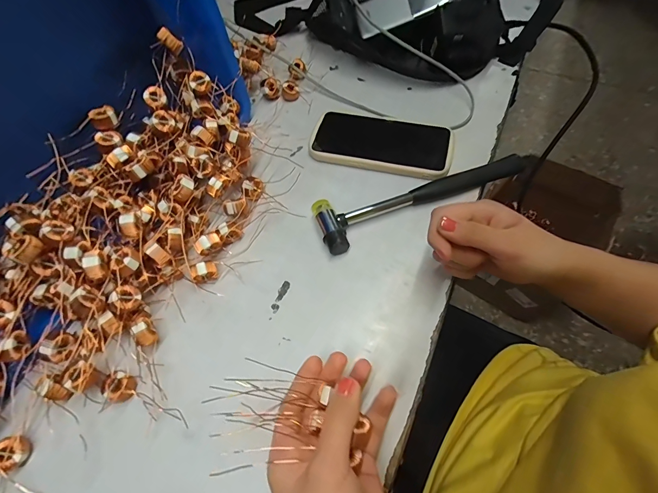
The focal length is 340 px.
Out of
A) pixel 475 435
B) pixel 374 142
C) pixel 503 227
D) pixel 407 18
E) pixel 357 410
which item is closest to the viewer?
pixel 357 410

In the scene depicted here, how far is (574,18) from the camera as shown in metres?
1.498

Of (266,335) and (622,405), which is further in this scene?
(266,335)

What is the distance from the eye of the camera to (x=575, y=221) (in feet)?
3.233

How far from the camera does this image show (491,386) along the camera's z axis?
1.356 ft

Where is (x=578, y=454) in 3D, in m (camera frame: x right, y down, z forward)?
(0.171, 0.143, 0.234)

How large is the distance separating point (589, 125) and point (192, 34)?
4.932 ft

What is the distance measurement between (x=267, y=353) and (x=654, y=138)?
1676 mm

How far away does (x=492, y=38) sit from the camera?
0.446m

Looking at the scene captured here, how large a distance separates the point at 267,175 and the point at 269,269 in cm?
12.4

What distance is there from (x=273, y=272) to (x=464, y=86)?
342 millimetres

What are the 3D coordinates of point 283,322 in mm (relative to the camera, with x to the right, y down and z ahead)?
(-43, 72, 324)

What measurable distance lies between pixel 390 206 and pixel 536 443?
25.3 cm

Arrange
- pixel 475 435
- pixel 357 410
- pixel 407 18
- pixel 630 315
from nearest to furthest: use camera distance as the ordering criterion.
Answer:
pixel 357 410 → pixel 630 315 → pixel 475 435 → pixel 407 18

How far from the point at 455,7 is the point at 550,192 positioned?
2.392ft

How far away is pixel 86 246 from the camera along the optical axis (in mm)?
302

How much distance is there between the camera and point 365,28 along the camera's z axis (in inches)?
18.22

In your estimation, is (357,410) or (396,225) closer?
(357,410)

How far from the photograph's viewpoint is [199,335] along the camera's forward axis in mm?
323

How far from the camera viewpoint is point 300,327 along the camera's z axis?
0.321 meters

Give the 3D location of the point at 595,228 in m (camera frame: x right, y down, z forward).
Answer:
(0.761, -0.051, 0.974)

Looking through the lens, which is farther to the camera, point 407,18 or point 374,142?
point 407,18

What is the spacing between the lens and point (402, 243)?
0.349 metres
